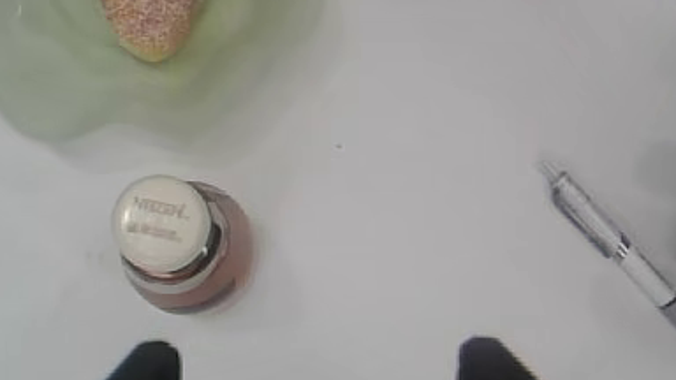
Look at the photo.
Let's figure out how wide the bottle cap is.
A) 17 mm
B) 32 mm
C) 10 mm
B
